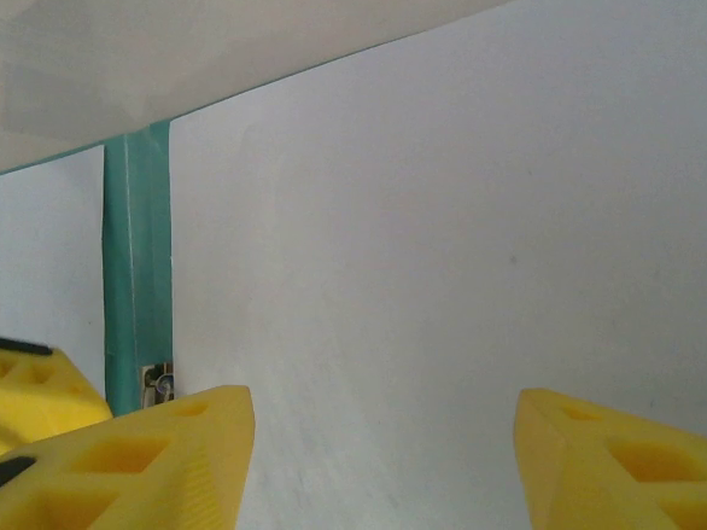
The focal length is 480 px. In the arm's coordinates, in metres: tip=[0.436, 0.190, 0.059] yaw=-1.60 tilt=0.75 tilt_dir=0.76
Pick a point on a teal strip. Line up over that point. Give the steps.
Teal strip: pixel (136, 186)
Going straight down, the gripper lands at: (467, 369)
Offset right in the picture ≈ -0.164 m
Offset up in the picture ≈ 0.062 m
Picture right, in the arm's axes = (cos(yaw), sin(yaw)) = (cos(-1.60), sin(-1.60)) = (-0.029, -1.000)
Picture up, in the arm's axes = (-sin(yaw), cos(yaw)) = (1.000, -0.029)
Move = offset right × picture right + offset up × picture up = -0.164 × (-0.029, -1.000) + 0.062 × (1.000, -0.029) = (0.067, 0.162) m
Goal = tip + move = (0.436, 0.190) + (0.067, 0.162) = (0.503, 0.352) m
Length of the move = √(0.067² + 0.162²) = 0.175 m
Already lined up (within 0.02 m)? 0.175 ≥ 0.02, so no
